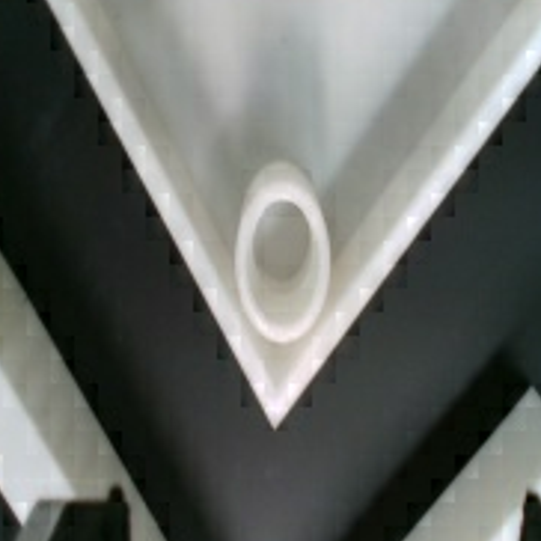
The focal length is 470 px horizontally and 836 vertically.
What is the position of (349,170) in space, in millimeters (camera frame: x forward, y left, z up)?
(181, -31, 22)

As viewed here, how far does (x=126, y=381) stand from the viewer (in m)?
0.20

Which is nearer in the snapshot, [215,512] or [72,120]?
[72,120]

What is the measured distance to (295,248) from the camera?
0.610ft

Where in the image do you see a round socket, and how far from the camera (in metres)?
(280, 254), 0.186 metres

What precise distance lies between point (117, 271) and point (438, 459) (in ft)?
0.46

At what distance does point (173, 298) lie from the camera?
18.9cm

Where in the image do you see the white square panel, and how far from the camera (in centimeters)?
(283, 75), 17.5 centimeters

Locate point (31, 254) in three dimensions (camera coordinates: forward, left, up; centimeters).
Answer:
(18.6, 9.2, 0.3)

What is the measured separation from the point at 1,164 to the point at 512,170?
195 millimetres

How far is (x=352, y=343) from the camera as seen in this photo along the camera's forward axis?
0.633 feet

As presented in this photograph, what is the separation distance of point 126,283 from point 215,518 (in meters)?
0.07

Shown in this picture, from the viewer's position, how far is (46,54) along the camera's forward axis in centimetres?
17.5

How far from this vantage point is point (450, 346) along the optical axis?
0.632ft

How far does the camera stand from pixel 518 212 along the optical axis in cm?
18.4

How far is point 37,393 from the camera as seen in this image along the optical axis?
0.575 ft

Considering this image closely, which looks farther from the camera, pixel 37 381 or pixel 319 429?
pixel 319 429

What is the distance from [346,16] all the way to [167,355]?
10.2 cm
